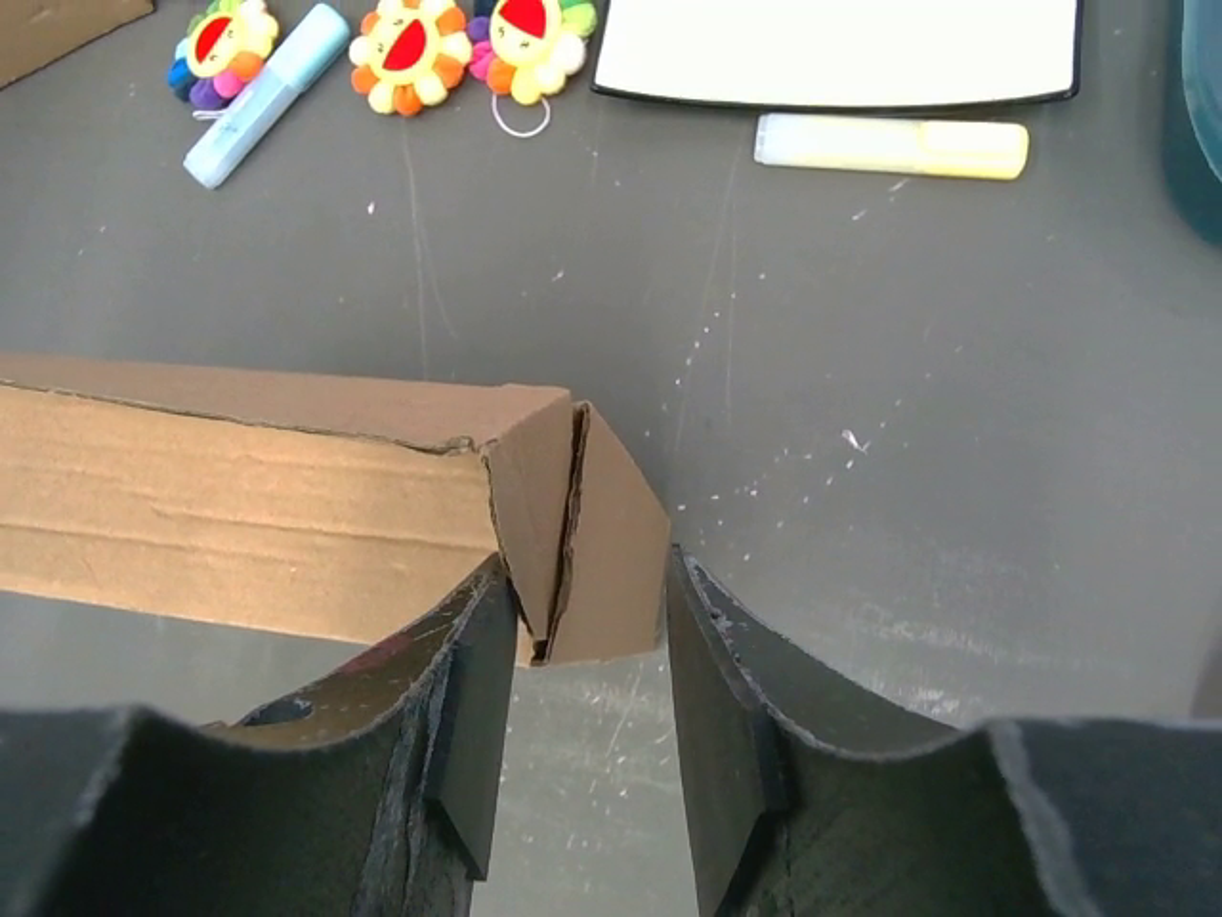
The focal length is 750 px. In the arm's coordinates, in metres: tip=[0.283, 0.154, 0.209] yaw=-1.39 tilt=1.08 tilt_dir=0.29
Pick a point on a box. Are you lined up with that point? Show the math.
Box: pixel (270, 501)
Where the gripper would land, going straight down: (684, 595)
Offset right in the picture ≈ -0.079 m
Offset up in the picture ≈ 0.017 m
Picture right, in the arm's axes = (cos(yaw), sin(yaw)) = (cos(-1.39), sin(-1.39)) = (0.180, -0.984)
Picture up, in the arm's axes = (-sin(yaw), cos(yaw)) = (0.984, 0.180)
Move = offset right × picture right + offset up × picture up = -0.079 × (0.180, -0.984) + 0.017 × (0.984, 0.180) = (0.003, 0.081) m
Target = tip + move = (0.283, 0.154) + (0.003, 0.081) = (0.286, 0.235) m
Distance to move = √(0.003² + 0.081²) = 0.081 m
Lined up (within 0.02 m)? 0.081 ≥ 0.02, so no
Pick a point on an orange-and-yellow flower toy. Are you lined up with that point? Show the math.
Orange-and-yellow flower toy: pixel (409, 56)
Where the gripper would land, going straight down: (684, 595)
Offset right in the picture ≈ -0.134 m
Offset up in the picture ≈ 0.272 m
Picture right, in the arm's axes = (cos(yaw), sin(yaw)) = (cos(-1.39), sin(-1.39)) = (0.180, -0.984)
Picture up, in the arm's axes = (-sin(yaw), cos(yaw)) = (0.984, 0.180)
Move = offset right × picture right + offset up × picture up = -0.134 × (0.180, -0.984) + 0.272 × (0.984, 0.180) = (0.244, 0.181) m
Target = tip + move = (0.283, 0.154) + (0.244, 0.181) = (0.527, 0.335) m
Distance to move = √(0.244² + 0.181²) = 0.304 m
Lined up (within 0.02 m)? 0.304 ≥ 0.02, so no
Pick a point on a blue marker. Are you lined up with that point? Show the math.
Blue marker: pixel (316, 42)
Where the gripper would land, going straight down: (684, 595)
Offset right in the picture ≈ -0.190 m
Offset up in the picture ≈ 0.290 m
Picture right, in the arm's axes = (cos(yaw), sin(yaw)) = (cos(-1.39), sin(-1.39)) = (0.180, -0.984)
Picture up, in the arm's axes = (-sin(yaw), cos(yaw)) = (0.984, 0.180)
Move = offset right × picture right + offset up × picture up = -0.190 × (0.180, -0.984) + 0.290 × (0.984, 0.180) = (0.251, 0.239) m
Target = tip + move = (0.283, 0.154) + (0.251, 0.239) = (0.534, 0.393) m
Distance to move = √(0.251² + 0.239²) = 0.347 m
Lined up (within 0.02 m)? 0.347 ≥ 0.02, so no
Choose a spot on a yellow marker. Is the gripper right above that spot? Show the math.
Yellow marker: pixel (808, 142)
Where the gripper would land, going straight down: (684, 595)
Offset right in the picture ≈ 0.063 m
Offset up in the picture ≈ 0.204 m
Picture right, in the arm's axes = (cos(yaw), sin(yaw)) = (cos(-1.39), sin(-1.39)) = (0.180, -0.984)
Picture up, in the arm's axes = (-sin(yaw), cos(yaw)) = (0.984, 0.180)
Move = offset right × picture right + offset up × picture up = 0.063 × (0.180, -0.984) + 0.204 × (0.984, 0.180) = (0.212, -0.025) m
Target = tip + move = (0.283, 0.154) + (0.212, -0.025) = (0.495, 0.129) m
Distance to move = √(0.212² + (-0.025)²) = 0.213 m
Lined up (within 0.02 m)? 0.213 ≥ 0.02, so no
